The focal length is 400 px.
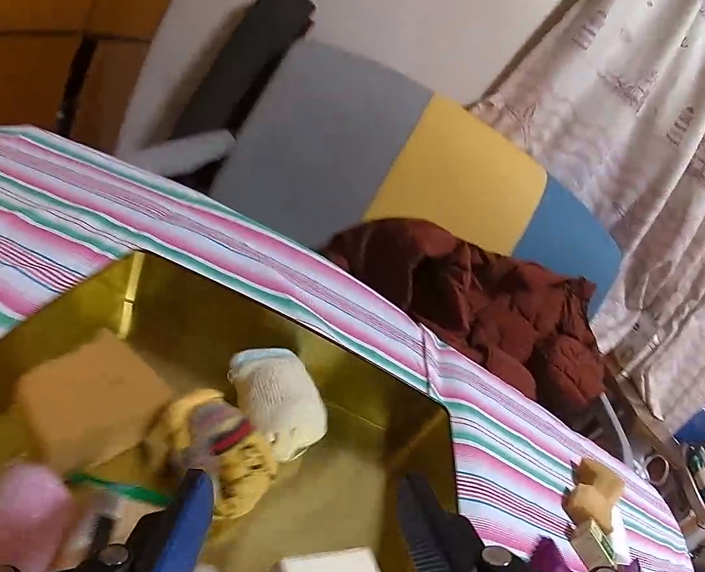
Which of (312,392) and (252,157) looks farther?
(252,157)

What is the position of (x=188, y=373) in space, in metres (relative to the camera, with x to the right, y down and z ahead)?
(-0.116, 0.060, 0.262)

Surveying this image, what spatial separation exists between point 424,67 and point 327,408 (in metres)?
1.121

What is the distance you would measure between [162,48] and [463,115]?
970mm

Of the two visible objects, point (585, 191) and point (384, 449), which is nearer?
point (384, 449)

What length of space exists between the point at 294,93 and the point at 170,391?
3.001 feet

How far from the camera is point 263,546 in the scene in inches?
7.22

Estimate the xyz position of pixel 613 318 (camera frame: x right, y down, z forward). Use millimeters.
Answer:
(960, 63, 1245)

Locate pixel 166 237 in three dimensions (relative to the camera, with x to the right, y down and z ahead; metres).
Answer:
(-0.194, -0.058, 0.393)

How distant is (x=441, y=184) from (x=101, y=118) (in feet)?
3.379

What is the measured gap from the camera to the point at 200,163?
30.62 inches

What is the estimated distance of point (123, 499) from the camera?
14.1cm

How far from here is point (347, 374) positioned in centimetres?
29.9

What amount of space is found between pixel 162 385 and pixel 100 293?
9.9 centimetres

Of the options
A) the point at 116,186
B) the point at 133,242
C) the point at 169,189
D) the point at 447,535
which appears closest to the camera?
the point at 447,535

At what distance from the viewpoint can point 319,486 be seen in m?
0.240

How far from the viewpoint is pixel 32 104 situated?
669 mm

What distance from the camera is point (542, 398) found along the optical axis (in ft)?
3.000

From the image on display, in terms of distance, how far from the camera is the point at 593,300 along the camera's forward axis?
3.505ft

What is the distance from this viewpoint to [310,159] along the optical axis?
37.51 inches

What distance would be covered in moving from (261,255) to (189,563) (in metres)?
0.400

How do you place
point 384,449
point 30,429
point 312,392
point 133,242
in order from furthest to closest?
1. point 133,242
2. point 384,449
3. point 312,392
4. point 30,429

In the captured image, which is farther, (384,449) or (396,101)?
(396,101)
